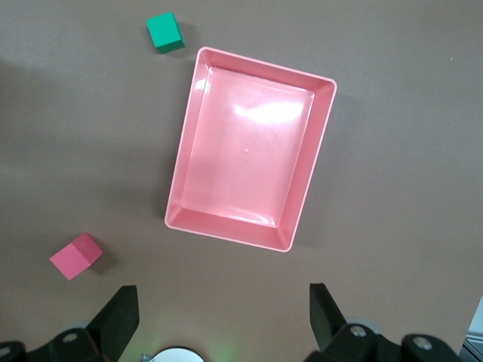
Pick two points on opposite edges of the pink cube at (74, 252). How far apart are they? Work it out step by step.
True span ≈ 6.0 cm
Edge pixels: (68, 244), (85, 268)
Span in the image = √((85 − 68)² + (268 − 244)²) = 29 px
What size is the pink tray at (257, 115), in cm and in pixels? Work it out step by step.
True span ≈ 32.5 cm
Edge pixels: (225, 238), (269, 63)
Span in the image = √((269 − 225)² + (238 − 63)²) = 180 px
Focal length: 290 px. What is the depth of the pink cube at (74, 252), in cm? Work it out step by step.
Distance from the camera = focal length × true span / span in the image = 290 × 6.0 / 29 = 60.0 cm
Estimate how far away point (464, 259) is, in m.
0.667
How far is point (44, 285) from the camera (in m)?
0.664
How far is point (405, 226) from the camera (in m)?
0.648
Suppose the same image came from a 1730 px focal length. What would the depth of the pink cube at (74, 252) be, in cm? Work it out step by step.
Distance from the camera = focal length × true span / span in the image = 1730 × 6.0 / 29 = 357.9 cm
